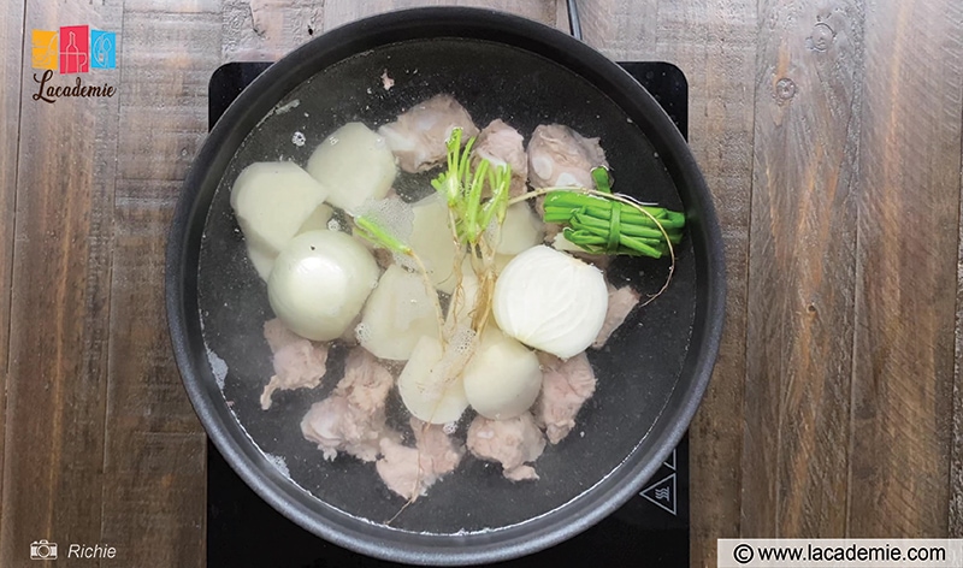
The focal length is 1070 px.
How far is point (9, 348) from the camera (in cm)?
66.1
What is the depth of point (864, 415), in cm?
67.0
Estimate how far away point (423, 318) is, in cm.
61.1
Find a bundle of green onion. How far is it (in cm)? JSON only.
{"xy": [613, 222], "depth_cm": 59.6}
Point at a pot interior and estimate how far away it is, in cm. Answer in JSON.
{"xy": [616, 366], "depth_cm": 61.5}
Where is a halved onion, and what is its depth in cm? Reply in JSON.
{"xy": [550, 301], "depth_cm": 60.0}
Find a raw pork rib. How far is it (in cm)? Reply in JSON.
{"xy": [352, 410], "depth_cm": 60.7}
